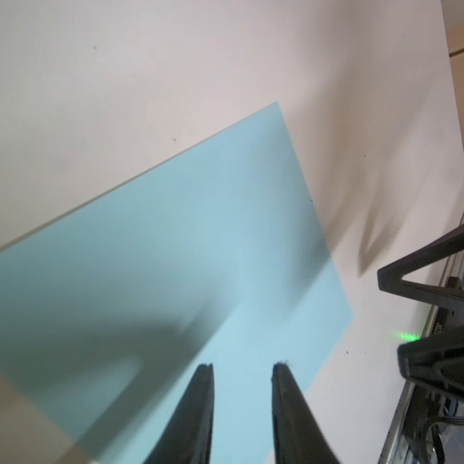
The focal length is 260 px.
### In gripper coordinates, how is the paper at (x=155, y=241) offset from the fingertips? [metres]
0.033 metres left, 0.040 metres up, 0.023 metres forward

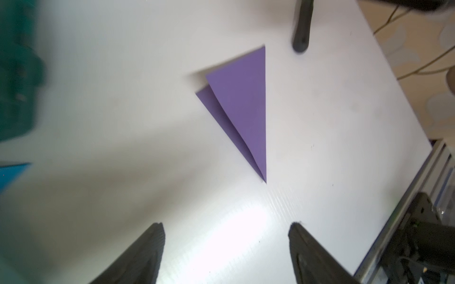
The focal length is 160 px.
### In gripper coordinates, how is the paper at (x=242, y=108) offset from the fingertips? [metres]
0.022 metres right, 0.026 metres up, 0.152 metres forward

